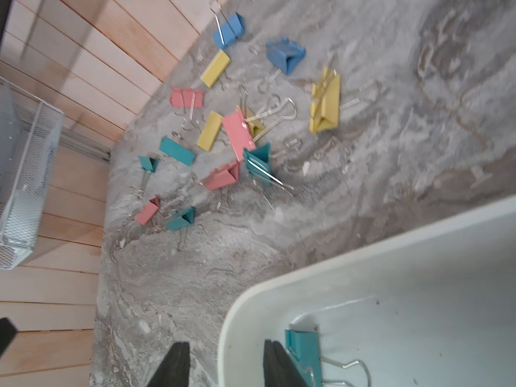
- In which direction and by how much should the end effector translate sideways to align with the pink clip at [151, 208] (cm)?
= left by 13.9
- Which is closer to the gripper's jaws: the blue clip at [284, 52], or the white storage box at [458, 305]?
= white storage box
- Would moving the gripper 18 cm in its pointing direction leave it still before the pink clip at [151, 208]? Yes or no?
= Yes.
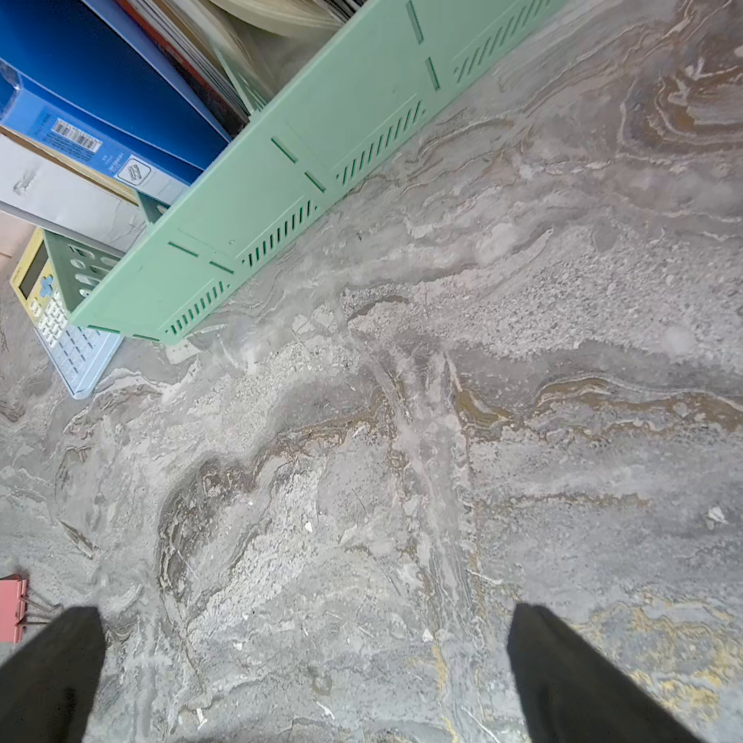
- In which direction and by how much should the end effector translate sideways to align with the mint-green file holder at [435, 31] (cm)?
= right by 5.8
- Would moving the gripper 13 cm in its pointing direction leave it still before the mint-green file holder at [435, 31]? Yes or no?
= Yes.
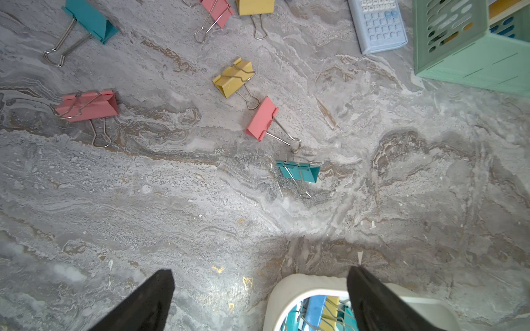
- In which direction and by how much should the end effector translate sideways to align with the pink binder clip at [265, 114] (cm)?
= right by 0.7
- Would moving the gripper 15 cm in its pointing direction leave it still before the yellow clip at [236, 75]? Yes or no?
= Yes.
